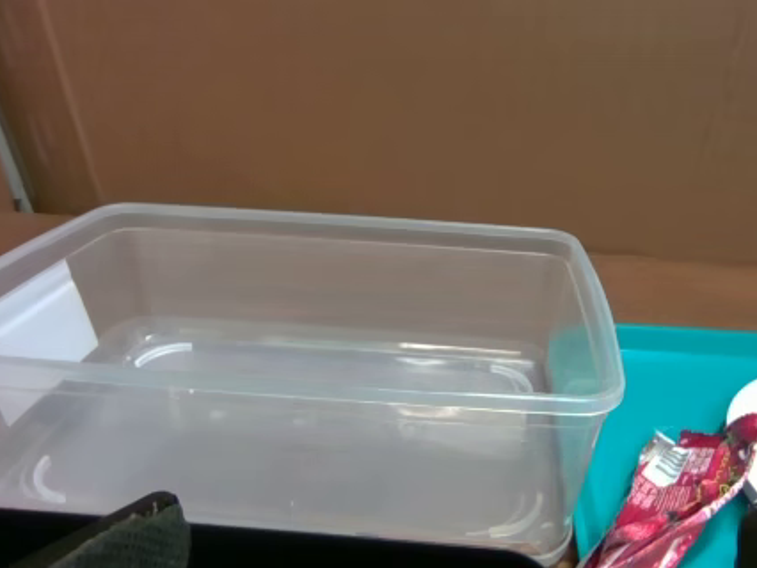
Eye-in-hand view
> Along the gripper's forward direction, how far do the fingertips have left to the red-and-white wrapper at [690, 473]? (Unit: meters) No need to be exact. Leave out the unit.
0.16
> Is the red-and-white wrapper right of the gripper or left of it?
right
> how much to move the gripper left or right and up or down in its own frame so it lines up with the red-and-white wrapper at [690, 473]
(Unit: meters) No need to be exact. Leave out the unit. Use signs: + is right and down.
0.11, 0.12
